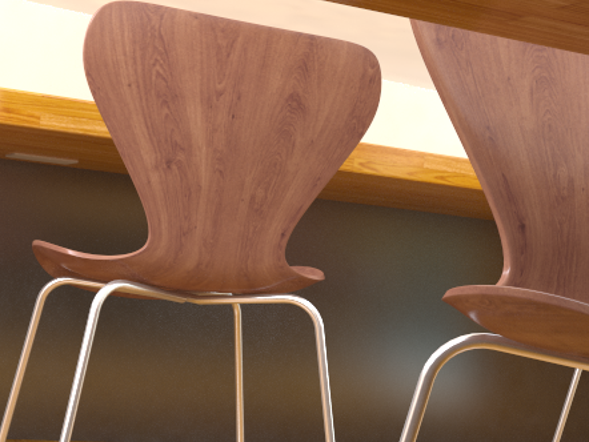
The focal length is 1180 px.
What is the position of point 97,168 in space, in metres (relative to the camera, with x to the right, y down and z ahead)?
(-0.39, -0.10, 2.36)

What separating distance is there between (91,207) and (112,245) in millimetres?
90

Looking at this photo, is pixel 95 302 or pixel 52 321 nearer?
pixel 95 302

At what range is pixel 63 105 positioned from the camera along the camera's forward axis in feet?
5.48

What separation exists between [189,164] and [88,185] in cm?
102

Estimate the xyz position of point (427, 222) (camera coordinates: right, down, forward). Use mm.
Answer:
(308, 5, 2747)

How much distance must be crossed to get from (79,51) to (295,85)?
9.74 meters

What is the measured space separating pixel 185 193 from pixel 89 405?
1.09 m

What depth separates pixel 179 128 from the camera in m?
1.44

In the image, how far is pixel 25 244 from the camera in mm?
2370

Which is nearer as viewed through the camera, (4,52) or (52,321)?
(52,321)

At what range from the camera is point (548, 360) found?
90 cm

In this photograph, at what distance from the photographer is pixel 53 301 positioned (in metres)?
2.39

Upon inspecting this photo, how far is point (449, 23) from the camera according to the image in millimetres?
718

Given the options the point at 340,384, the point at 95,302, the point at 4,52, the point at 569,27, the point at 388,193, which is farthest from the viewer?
the point at 4,52

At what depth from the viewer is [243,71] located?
4.77 ft

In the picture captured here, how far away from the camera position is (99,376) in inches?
95.7

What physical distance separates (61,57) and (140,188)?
31.9ft

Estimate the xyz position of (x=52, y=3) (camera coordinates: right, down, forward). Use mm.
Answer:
(-2139, -1917, 10707)

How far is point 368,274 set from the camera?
268 cm

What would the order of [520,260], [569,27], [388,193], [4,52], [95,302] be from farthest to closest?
[4,52], [388,193], [95,302], [520,260], [569,27]

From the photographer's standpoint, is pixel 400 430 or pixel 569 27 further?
pixel 400 430

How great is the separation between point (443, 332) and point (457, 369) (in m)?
0.10
